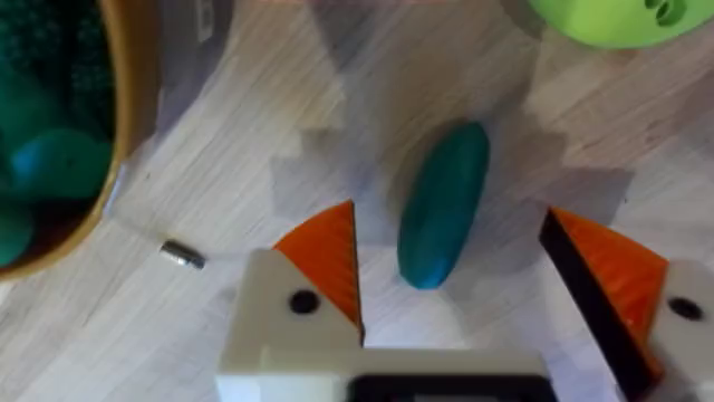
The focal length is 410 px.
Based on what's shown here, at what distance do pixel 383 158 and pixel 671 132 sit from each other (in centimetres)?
13.3

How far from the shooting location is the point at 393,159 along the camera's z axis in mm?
197

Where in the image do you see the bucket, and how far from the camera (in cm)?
(83,133), 10.0 cm

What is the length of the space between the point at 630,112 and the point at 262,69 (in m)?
0.165

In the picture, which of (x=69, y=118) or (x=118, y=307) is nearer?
(x=69, y=118)

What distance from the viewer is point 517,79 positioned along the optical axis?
0.577 feet

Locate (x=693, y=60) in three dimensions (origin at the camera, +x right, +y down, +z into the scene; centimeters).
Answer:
(14.3, -6.1, 17.1)

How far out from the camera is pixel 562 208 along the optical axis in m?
0.211

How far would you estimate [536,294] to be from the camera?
0.245 meters

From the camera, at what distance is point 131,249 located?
0.752 feet

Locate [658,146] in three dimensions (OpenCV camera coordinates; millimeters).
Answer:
(144, -28, 192)

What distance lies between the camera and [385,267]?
23.4 cm

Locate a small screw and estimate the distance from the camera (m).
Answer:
[182,256], 0.227 m

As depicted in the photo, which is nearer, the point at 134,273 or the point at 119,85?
the point at 119,85

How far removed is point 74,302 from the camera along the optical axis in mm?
252

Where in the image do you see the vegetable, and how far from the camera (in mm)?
(443, 206), 177 mm

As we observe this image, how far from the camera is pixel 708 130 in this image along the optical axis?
187mm

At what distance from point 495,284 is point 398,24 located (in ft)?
0.514

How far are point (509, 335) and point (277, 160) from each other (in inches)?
7.39

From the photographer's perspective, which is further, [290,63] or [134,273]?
[134,273]
